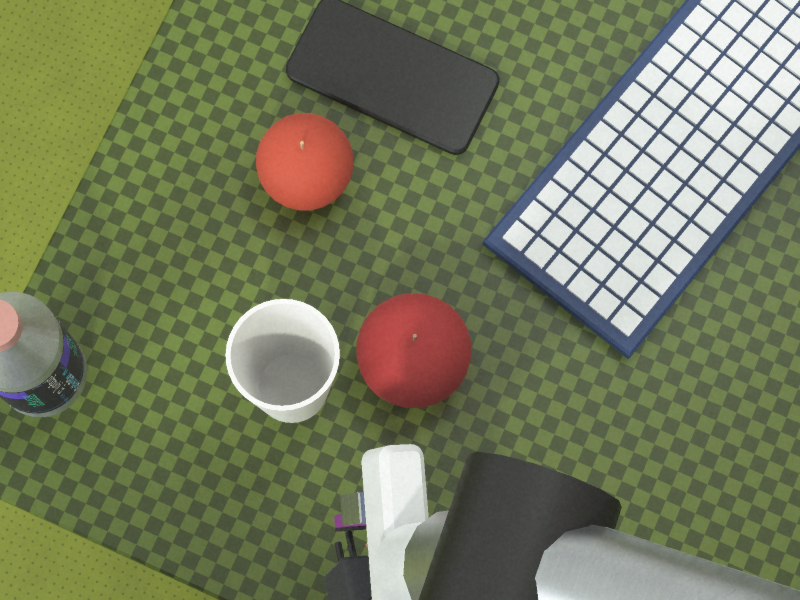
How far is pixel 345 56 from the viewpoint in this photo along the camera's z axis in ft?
4.16

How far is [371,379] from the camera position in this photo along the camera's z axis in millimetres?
1169

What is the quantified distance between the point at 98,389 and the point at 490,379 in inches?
10.67

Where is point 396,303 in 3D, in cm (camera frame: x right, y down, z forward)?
(-0.2, 0.2, 117.0)

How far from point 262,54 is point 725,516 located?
0.46 metres

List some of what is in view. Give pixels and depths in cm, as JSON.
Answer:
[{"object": "cup", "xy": [283, 358], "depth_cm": 121.8}, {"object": "keyboard", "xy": [662, 168], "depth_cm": 124.2}]

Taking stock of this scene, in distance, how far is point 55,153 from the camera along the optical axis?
2111 millimetres

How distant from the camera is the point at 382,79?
126.3cm

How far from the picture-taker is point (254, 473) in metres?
1.20

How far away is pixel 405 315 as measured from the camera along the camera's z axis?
3.805 ft

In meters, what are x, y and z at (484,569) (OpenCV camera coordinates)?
(0.041, 0.131, 0.859)

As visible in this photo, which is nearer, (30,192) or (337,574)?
(337,574)

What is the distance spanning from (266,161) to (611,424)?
298 millimetres

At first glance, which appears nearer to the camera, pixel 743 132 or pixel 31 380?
pixel 31 380

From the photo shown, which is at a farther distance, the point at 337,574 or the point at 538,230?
the point at 538,230

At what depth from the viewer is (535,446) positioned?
1.21 meters

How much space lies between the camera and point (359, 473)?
47.40 inches

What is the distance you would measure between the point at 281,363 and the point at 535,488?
38.5 centimetres
